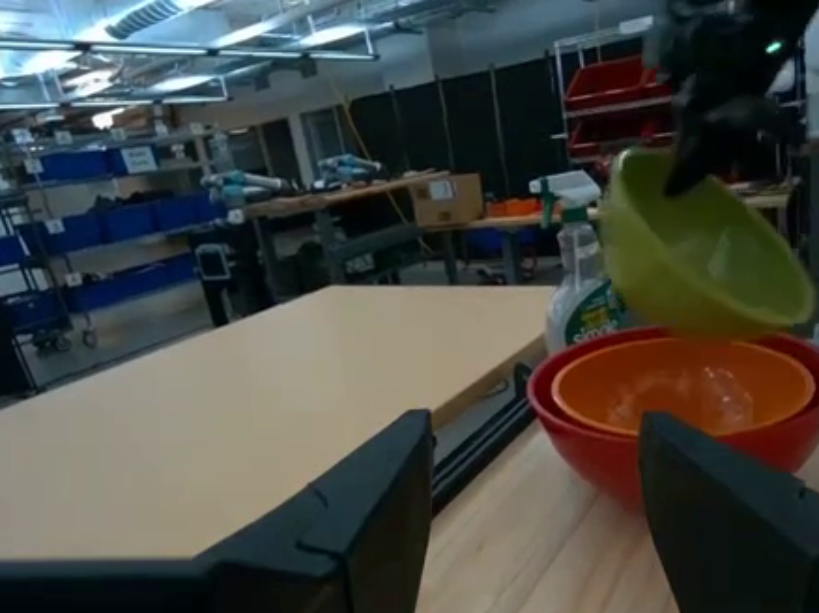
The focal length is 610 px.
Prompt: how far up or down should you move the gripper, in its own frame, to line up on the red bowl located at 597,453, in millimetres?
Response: 185 mm down

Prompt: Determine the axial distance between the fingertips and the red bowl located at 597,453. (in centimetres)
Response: 30.7 cm

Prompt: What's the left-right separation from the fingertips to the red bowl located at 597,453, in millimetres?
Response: 66 mm right

